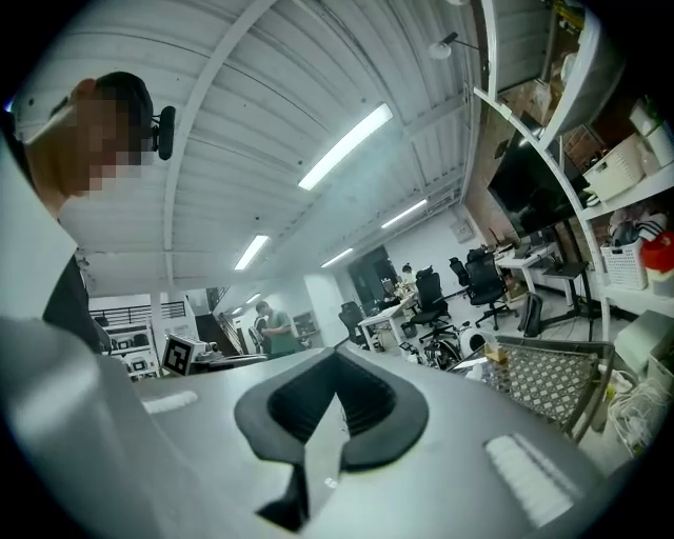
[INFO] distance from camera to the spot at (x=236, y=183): 1.6 m
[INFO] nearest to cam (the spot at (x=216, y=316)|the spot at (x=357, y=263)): the spot at (x=357, y=263)
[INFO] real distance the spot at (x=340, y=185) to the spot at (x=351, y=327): 2.5 m
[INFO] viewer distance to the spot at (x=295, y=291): 4.9 m
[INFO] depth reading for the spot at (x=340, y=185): 2.2 m
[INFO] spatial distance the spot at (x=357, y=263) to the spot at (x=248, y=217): 3.6 m
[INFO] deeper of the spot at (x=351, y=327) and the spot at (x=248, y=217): the spot at (x=351, y=327)
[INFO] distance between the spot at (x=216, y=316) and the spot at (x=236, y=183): 7.5 m
